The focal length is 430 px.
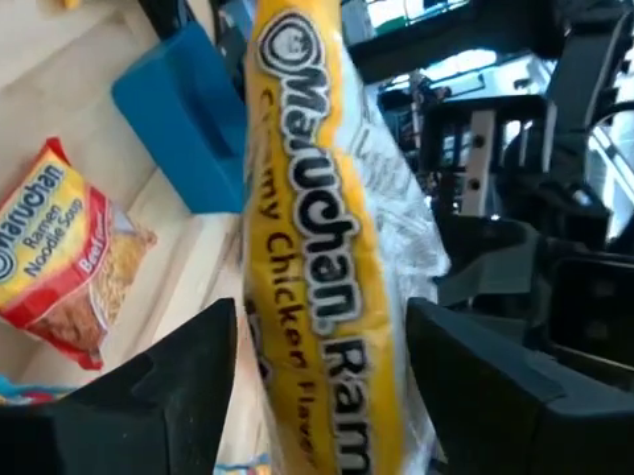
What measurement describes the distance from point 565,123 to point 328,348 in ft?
1.100

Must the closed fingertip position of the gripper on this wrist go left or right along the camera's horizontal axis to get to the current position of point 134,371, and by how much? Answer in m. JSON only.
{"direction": "left", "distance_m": 0.031}

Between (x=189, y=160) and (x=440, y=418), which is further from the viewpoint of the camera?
(x=189, y=160)

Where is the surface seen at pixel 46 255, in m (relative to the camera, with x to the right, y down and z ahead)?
(-0.173, 0.011, 0.261)

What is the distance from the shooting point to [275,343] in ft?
0.299

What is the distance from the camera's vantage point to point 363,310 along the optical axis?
8.9 cm

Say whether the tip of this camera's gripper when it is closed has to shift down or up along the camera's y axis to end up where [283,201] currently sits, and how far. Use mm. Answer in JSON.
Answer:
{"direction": "up", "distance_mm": 27}

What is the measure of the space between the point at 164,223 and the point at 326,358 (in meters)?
0.389

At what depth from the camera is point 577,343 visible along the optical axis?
202mm

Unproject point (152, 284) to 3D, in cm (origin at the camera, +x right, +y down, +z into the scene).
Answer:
(-16.1, 4.6, 40.6)

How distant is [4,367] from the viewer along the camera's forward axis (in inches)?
10.17

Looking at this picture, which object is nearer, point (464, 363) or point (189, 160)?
point (464, 363)

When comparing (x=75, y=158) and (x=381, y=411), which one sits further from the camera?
(x=75, y=158)

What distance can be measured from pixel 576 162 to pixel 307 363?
287 millimetres

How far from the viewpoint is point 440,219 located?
20.5 centimetres

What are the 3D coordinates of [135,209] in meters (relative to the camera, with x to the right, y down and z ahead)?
(-0.177, -0.028, 0.404)

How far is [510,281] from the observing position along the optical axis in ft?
0.625

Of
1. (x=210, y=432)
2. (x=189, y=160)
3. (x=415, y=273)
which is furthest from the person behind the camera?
(x=189, y=160)

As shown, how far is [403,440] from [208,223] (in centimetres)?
45.9

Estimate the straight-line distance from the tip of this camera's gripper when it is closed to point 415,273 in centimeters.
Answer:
2.4

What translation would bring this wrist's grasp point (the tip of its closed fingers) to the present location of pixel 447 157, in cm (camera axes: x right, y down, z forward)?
(6.3, -6.0, 11.3)

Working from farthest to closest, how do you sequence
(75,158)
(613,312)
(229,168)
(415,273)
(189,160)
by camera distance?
(229,168) > (189,160) > (75,158) > (613,312) > (415,273)

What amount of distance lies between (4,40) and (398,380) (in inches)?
14.69

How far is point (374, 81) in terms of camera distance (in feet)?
1.676

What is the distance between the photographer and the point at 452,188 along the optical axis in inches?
8.57

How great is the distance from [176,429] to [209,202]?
1.417 feet

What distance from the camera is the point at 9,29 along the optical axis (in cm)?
30.8
